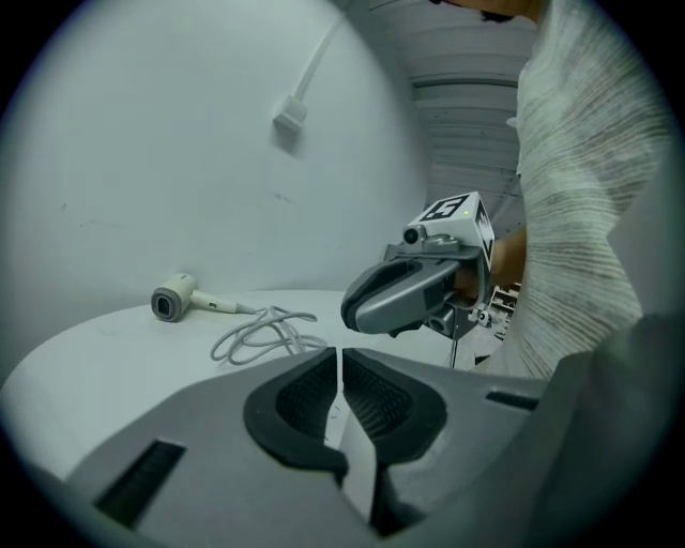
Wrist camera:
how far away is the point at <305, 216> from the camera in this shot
roughly 570 mm
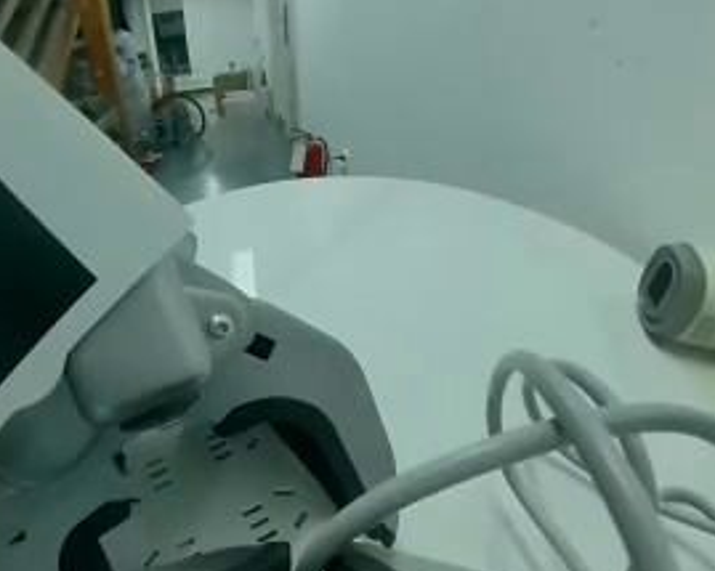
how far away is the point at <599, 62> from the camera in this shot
roughly 421 mm
